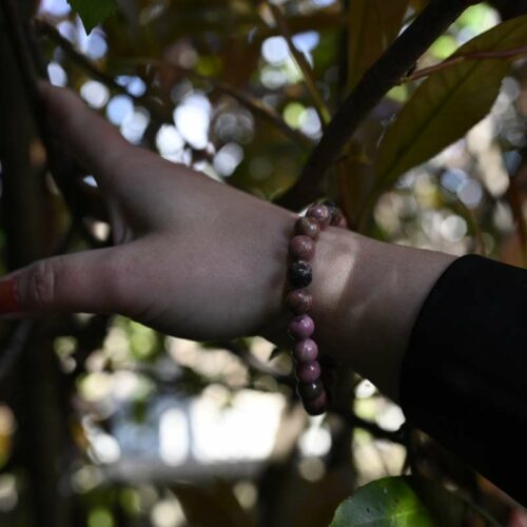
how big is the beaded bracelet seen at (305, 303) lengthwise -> Somewhere around 2.7 inches.
